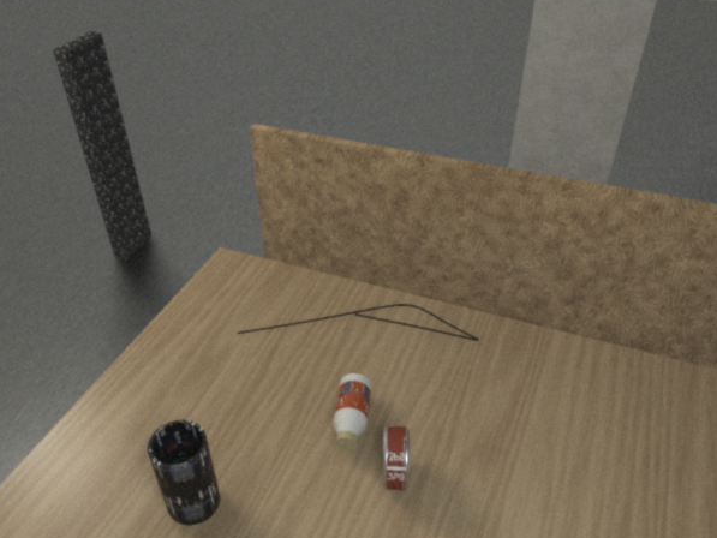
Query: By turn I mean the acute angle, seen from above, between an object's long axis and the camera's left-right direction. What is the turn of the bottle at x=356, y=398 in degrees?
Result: 83
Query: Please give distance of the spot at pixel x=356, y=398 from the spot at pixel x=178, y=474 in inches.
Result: 11.5
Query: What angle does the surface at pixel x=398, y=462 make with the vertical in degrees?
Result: 45
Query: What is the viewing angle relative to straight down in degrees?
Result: 52
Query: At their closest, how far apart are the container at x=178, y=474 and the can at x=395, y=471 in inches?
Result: 8.8
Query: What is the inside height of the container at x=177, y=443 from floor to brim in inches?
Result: 5.0
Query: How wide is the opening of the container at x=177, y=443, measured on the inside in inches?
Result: 2.6
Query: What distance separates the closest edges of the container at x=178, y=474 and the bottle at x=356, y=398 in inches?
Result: 6.9
